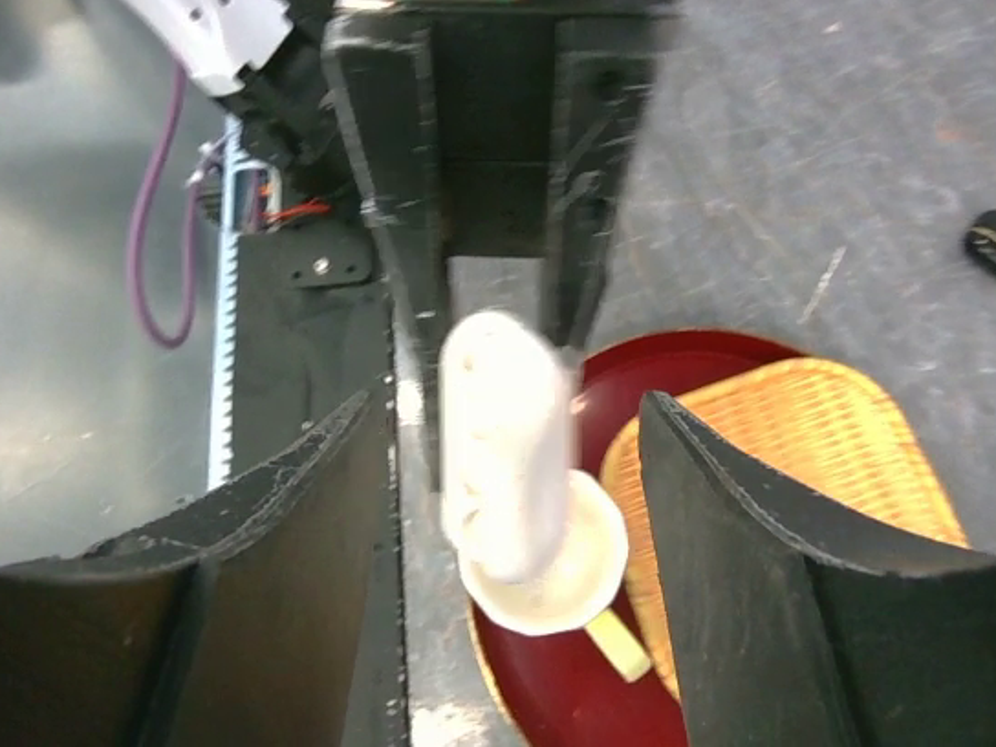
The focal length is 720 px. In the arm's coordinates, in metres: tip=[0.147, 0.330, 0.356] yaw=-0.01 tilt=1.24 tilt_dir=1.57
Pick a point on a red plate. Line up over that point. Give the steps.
Red plate: at (564, 696)
Going straight down, the gripper lands at: (516, 433)
Error right in the image ≈ 0.019 m
Error up in the image ≈ -0.094 m
Image right, in the arm's axes = (cos(yaw), sin(yaw)) = (cos(-0.01), sin(-0.01)) = (1.000, -0.010)
Image up, in the arm's axes = (-sin(yaw), cos(yaw)) = (0.010, 1.000)
Move = error right * image right + error up * image up = 0.019 * (1.000, -0.010) + (-0.094) * (0.010, 1.000) = (0.018, -0.094) m
New position = tip + move = (0.147, 0.330) + (0.018, -0.094) = (0.165, 0.236) m
Length of the move = sqrt(0.018^2 + (-0.094)^2) = 0.096 m
Lined up before the move (within 0.02 m)? 0.096 >= 0.02, so no
